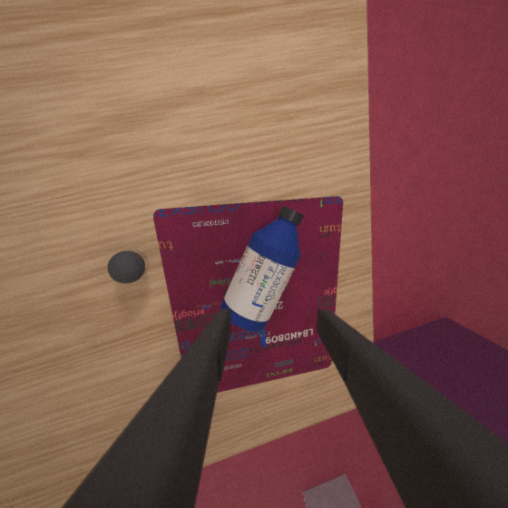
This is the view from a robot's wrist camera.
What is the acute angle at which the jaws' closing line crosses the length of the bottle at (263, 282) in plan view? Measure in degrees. 65°
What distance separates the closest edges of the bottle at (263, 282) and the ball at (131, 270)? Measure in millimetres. 105mm
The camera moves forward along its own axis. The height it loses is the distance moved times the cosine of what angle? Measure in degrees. 21°
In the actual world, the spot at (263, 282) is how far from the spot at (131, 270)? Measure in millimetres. 152mm
